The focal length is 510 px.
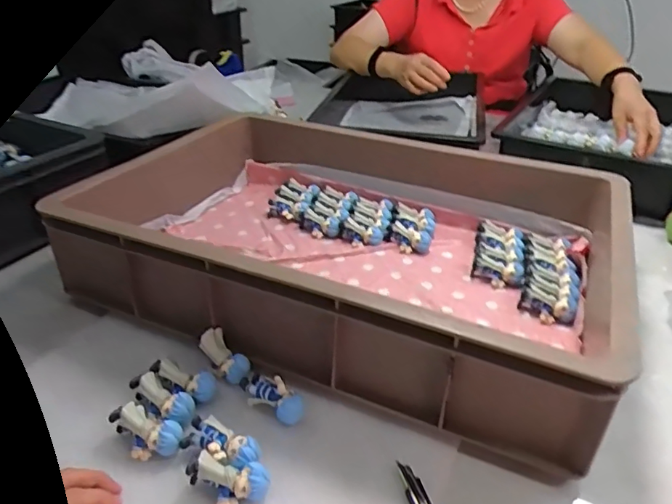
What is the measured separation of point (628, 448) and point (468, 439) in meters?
0.141

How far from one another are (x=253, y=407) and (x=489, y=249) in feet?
1.207

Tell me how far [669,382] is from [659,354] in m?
0.038

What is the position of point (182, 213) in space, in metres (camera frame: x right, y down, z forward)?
(-0.231, -0.058, 0.772)

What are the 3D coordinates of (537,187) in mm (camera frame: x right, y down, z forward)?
(288, -93, 730)

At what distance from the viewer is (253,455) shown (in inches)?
16.28

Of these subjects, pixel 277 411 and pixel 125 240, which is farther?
pixel 125 240

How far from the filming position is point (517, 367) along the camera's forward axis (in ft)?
1.250

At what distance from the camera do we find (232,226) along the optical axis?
2.526 ft

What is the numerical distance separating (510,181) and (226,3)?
1185mm

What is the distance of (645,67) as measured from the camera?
4.000ft

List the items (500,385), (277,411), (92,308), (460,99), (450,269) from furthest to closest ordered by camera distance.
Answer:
(460,99) > (450,269) > (92,308) > (277,411) > (500,385)

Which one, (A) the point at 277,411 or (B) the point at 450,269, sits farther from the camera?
(B) the point at 450,269

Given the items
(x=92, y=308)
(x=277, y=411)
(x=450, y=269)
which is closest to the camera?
(x=277, y=411)

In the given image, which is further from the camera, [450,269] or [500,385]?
[450,269]

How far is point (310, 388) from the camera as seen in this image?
1.592 ft

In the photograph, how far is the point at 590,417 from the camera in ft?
1.226

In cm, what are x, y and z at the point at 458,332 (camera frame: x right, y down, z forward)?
(9.4, 6.2, 39.0)

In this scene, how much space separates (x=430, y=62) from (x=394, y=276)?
0.538 meters

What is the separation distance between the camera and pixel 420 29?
1228mm

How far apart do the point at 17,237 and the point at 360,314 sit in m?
0.511

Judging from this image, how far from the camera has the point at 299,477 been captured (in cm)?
42.0

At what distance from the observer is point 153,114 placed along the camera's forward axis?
81.7 cm
